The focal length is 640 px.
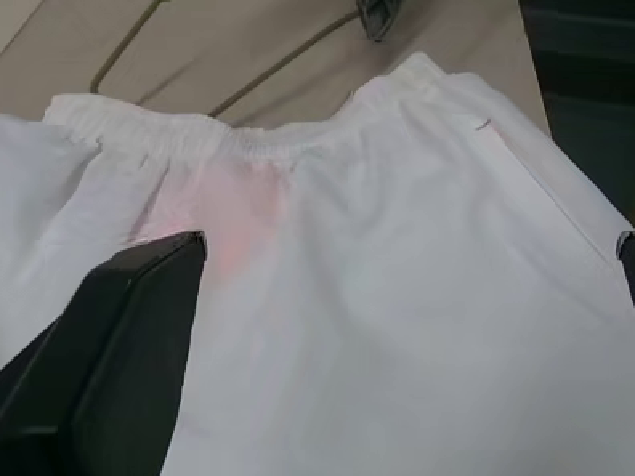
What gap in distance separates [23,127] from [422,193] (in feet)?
0.792

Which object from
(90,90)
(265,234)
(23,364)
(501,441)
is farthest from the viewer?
(90,90)

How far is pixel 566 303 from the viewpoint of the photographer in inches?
10.48

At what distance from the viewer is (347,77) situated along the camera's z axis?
409 mm

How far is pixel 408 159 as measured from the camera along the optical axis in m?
0.324

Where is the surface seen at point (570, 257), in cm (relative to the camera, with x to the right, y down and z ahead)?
(11.1, 0.8, 27.4)

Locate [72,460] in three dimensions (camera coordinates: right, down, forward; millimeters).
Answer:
(-23, 21, 63)

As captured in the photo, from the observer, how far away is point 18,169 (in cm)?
36.6

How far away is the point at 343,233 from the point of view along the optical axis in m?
0.305

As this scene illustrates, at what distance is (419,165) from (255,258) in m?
0.095

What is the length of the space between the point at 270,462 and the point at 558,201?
0.552 ft

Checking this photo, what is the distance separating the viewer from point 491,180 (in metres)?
0.304

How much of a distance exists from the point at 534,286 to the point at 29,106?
351 mm

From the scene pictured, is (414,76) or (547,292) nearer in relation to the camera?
(547,292)

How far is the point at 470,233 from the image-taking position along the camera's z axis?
0.296 metres

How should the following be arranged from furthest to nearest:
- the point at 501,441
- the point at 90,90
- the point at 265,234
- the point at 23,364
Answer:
the point at 90,90 > the point at 265,234 > the point at 501,441 > the point at 23,364

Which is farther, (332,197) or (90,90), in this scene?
(90,90)

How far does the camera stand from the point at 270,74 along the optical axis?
1.397 ft

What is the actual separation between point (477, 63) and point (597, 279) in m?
0.187

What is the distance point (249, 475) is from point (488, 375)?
0.098m

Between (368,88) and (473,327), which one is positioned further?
(368,88)

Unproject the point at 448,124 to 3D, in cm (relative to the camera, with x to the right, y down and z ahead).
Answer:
(6.7, -5.9, 32.6)

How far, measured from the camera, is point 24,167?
1.203 ft
